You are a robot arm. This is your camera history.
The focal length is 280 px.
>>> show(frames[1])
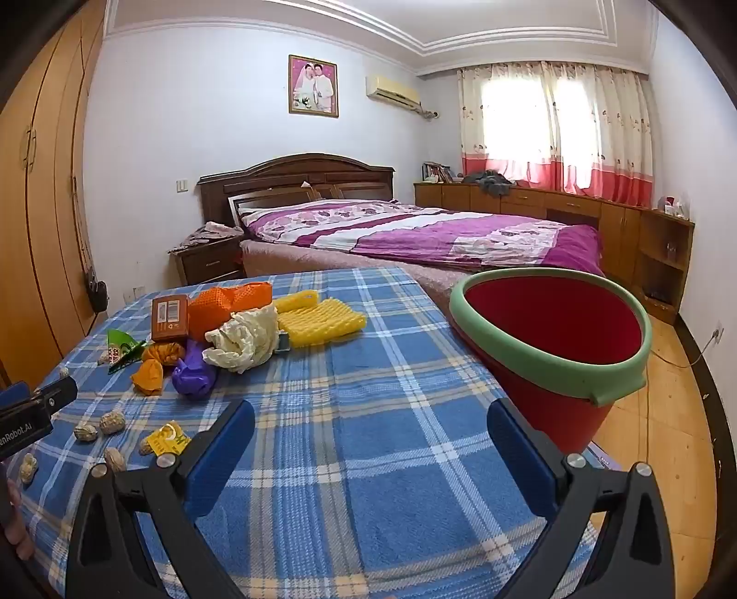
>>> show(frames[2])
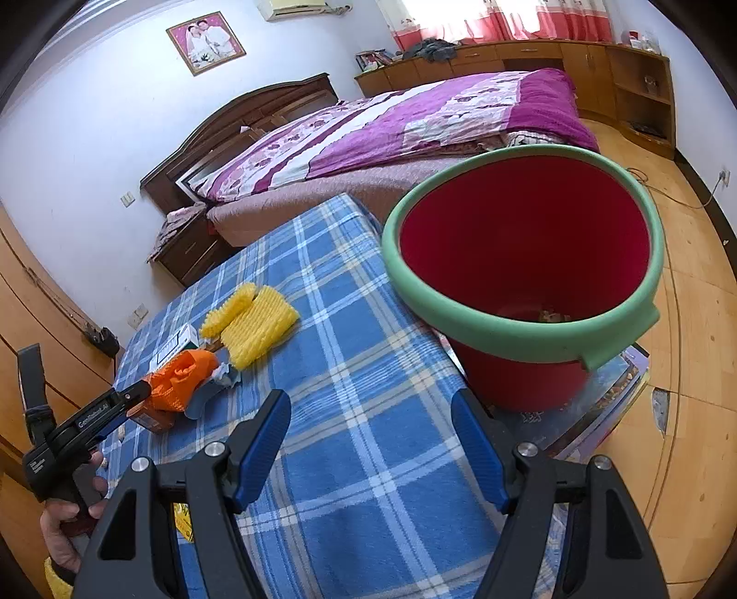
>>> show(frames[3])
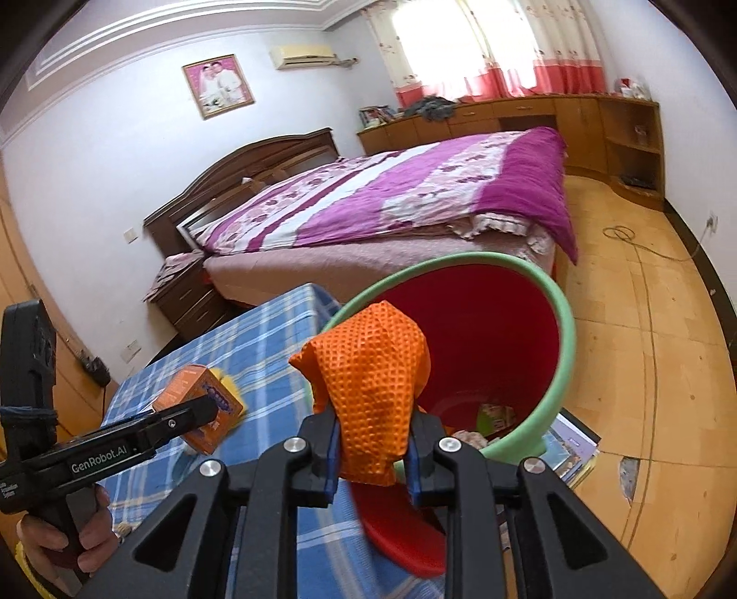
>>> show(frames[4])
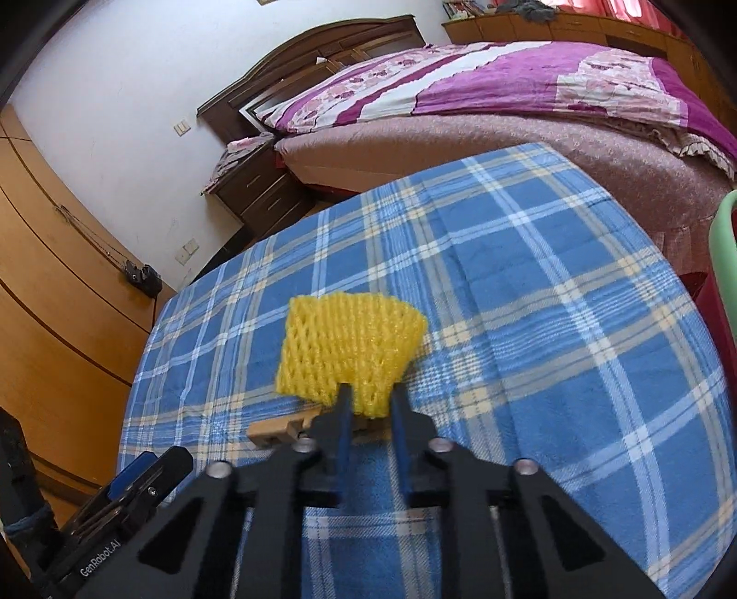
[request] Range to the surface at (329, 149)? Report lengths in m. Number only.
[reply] 0.98
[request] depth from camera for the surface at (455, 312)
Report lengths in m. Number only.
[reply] 0.15
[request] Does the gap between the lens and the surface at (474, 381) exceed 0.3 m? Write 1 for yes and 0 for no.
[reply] 0
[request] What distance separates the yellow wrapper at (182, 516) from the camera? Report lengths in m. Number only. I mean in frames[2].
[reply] 0.14
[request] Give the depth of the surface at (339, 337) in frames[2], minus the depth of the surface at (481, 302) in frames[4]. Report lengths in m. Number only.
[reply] 0.08
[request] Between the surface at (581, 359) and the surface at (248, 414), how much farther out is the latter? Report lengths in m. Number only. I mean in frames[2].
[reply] 0.08
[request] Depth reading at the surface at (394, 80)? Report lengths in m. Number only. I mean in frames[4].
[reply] 1.04
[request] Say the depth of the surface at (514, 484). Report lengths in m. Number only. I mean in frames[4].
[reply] 0.06
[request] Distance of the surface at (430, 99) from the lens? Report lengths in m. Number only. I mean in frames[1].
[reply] 3.01
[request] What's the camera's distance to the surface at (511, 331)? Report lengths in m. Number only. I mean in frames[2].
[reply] 0.14
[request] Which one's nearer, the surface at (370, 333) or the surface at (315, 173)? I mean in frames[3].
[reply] surface at (370, 333)
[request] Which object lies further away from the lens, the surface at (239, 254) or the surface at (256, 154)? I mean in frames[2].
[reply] surface at (256, 154)
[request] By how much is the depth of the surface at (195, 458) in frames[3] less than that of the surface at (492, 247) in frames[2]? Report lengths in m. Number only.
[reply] 0.08
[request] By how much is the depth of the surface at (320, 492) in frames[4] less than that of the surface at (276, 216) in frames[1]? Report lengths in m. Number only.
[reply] 1.76
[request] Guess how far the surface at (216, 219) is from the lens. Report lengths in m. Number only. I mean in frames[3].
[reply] 1.86
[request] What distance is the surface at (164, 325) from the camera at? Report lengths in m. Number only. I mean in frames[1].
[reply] 0.23
